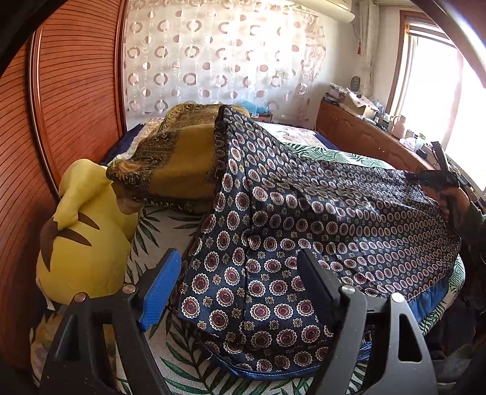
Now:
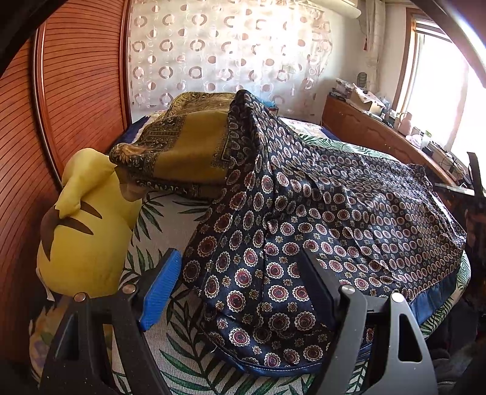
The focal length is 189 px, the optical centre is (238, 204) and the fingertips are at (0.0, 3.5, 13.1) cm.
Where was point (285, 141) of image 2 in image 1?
[270, 152]
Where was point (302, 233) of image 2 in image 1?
[284, 250]
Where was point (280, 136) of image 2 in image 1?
[263, 148]
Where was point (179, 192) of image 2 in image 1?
[174, 208]
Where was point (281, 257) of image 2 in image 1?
[262, 274]
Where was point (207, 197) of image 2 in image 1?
[201, 213]
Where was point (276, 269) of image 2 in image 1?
[258, 287]
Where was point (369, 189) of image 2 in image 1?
[359, 196]
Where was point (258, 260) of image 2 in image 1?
[240, 278]
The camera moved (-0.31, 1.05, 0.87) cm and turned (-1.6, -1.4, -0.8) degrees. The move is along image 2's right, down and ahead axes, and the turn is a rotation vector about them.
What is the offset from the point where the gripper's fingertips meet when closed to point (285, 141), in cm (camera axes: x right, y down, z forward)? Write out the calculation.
Match in image 1: (270, 152)
Lens distortion: small
Without the rotation = (270, 152) rotated by (1.6, 1.4, 0.8) degrees = (276, 147)
Disparity in x = 276 - 285 = -9 px, too small to triangulate
Depth by eye ≈ 22.9 cm
Right of the camera ≈ 6.2 cm
Down from the camera ≈ -8.2 cm
From the fingertips = (right, down, depth) - fingertips = (6.2, -8.2, 22.9) - (0.0, 3.5, 13.1) = (6.2, -11.7, 9.8) cm
Between the fingers? no
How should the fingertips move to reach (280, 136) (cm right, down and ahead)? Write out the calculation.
Match in image 1: (263, 148)
Lens distortion: too large to triangulate
Depth by eye ≈ 22.1 cm
Right of the camera ≈ 5.3 cm
Down from the camera ≈ -8.5 cm
From the fingertips = (right, down, depth) - fingertips = (5.3, -8.5, 22.1) - (0.0, 3.5, 13.1) = (5.3, -12.0, 9.0) cm
Between the fingers? no
